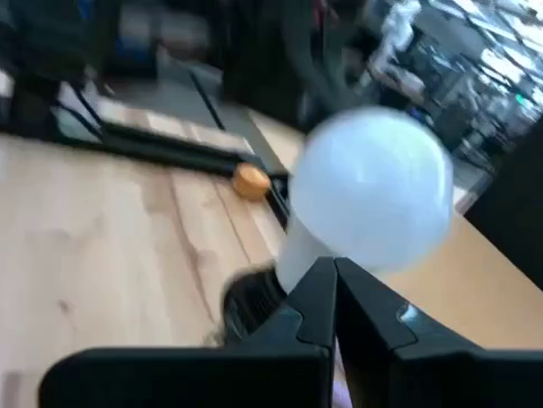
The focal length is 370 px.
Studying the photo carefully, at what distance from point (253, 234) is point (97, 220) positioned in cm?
21.7

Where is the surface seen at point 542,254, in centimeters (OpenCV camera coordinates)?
(78.7, 14.6, 99.5)

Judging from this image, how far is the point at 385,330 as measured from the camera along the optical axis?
0.061m

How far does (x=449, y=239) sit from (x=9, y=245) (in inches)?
36.07

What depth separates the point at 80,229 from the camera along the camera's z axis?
1.371 ft

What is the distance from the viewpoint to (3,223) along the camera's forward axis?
38.1cm

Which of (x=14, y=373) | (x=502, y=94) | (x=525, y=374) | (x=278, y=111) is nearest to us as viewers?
(x=525, y=374)

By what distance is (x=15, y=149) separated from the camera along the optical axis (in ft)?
1.551

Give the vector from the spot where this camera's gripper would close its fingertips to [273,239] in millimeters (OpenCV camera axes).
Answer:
(-15, 37, 470)

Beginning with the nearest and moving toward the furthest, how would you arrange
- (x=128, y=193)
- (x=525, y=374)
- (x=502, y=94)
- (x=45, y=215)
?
(x=525, y=374)
(x=45, y=215)
(x=128, y=193)
(x=502, y=94)

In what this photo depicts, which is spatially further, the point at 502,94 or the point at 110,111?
the point at 502,94

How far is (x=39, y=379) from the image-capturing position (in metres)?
0.287

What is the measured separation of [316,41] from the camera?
194mm

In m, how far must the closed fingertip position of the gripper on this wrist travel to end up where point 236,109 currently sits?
0.126

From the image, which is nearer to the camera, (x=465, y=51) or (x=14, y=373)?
(x=14, y=373)

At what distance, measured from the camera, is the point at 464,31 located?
4.894 meters

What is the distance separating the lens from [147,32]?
0.654ft

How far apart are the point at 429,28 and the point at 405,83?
2615 mm

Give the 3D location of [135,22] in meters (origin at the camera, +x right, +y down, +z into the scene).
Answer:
(-0.072, -0.096, 0.198)

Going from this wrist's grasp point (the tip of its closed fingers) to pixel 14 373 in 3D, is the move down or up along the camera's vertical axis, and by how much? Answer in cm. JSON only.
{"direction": "down", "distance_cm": 10.7}

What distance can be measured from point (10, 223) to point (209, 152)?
0.339m

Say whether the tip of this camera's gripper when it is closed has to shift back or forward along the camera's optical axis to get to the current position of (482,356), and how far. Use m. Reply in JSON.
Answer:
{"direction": "back", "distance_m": 0.075}

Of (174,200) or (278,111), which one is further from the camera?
(174,200)

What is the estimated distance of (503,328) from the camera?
66.8cm

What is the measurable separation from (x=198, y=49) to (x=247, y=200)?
1.437 ft

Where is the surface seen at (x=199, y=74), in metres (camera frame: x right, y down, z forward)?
(-0.041, -0.075, 0.213)

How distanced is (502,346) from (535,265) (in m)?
0.540
